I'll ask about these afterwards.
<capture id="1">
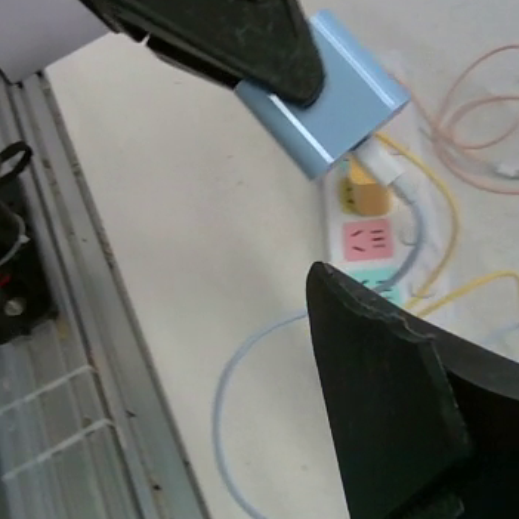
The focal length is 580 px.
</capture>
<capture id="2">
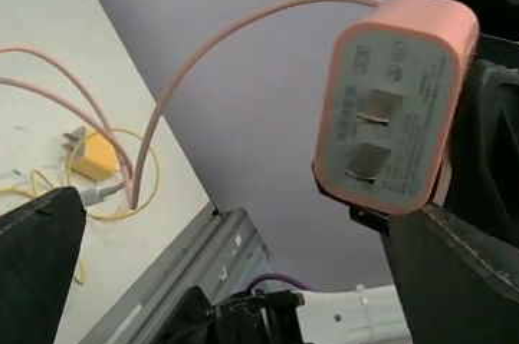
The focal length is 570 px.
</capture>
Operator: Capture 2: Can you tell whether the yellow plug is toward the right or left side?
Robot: left
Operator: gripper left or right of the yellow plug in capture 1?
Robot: left
